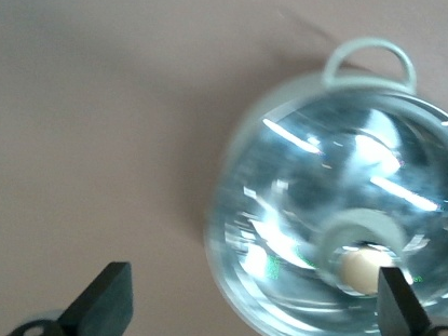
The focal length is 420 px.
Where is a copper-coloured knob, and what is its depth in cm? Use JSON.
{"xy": [362, 268], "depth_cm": 28.4}
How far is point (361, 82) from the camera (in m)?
0.326
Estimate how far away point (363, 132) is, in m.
0.413
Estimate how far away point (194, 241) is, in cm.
48.8
